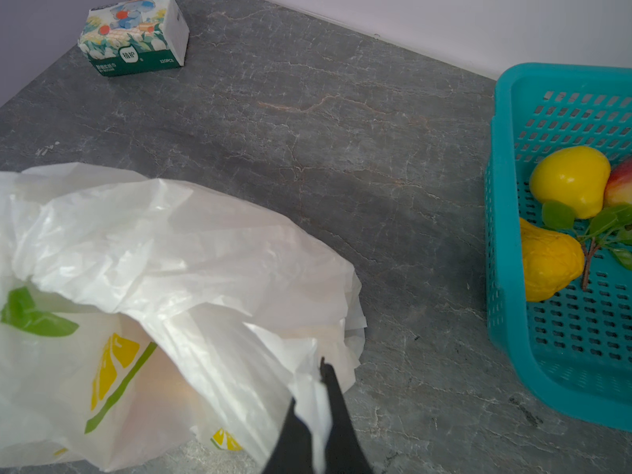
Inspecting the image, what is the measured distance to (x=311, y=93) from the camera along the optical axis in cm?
39.3

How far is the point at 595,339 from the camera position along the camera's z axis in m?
0.255

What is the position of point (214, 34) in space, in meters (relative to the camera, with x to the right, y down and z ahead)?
(-0.180, -0.337, 0.460)

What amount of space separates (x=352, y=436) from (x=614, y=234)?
34.6 cm

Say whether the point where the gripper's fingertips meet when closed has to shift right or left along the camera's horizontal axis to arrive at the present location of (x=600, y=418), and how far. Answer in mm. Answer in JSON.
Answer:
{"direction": "right", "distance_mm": 160}

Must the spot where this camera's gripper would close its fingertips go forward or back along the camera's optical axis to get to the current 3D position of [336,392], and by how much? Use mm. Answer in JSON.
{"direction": "back", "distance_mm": 18}

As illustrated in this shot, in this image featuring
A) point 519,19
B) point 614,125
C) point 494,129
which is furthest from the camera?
point 519,19

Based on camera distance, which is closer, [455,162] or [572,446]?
[572,446]

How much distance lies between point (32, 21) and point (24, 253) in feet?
2.060

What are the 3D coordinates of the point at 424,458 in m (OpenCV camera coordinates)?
(0.095, 0.181, 0.239)

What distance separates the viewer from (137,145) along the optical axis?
0.391 meters

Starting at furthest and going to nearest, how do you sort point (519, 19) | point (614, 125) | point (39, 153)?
point (39, 153) → point (519, 19) → point (614, 125)

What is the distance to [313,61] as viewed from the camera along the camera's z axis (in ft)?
1.361

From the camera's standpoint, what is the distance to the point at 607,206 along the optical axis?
9.99 inches

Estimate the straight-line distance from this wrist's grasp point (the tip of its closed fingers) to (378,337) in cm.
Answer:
19.5

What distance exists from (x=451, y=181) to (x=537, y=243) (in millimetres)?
120

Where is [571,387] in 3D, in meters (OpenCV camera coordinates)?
(0.154, 0.085, 0.163)

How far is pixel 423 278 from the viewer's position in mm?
289

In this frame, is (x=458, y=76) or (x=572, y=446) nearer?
(x=572, y=446)

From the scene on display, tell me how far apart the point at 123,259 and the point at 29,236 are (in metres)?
0.037

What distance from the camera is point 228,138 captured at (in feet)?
1.244

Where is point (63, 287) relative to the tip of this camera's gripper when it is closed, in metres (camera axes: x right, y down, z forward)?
(-0.095, -0.029, 0.006)

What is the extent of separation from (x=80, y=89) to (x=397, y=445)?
0.660m

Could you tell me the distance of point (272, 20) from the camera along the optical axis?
0.459m

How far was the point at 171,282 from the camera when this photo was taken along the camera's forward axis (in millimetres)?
101

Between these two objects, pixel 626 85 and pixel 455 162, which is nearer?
pixel 626 85
